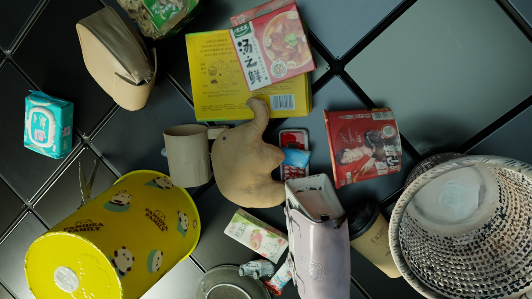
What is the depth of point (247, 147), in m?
0.639
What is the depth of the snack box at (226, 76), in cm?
67.7
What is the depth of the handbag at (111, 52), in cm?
67.5
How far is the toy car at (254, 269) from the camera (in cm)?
77.2
